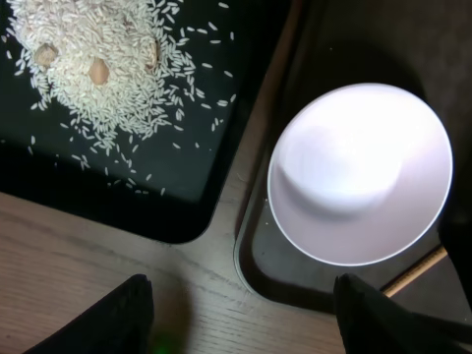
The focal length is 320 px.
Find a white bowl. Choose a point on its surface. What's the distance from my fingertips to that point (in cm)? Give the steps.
Where the fingertips would meet: at (238, 290), depth ≈ 9.5 cm
White bowl: at (360, 175), depth ≈ 24.4 cm
Ahead = object depth - fingertip depth = 24.4 - 9.5 = 14.9 cm
Right of the fingertips ≈ 9.2 cm
Down from the fingertips ≈ -3.5 cm
Straight-line distance = √(ahead² + right² + down²) = √(14.9² + 9.2² + (-3.5)²) = 17.9 cm
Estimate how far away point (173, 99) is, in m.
0.228
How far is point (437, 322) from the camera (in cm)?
29.2
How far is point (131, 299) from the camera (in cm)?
8.2
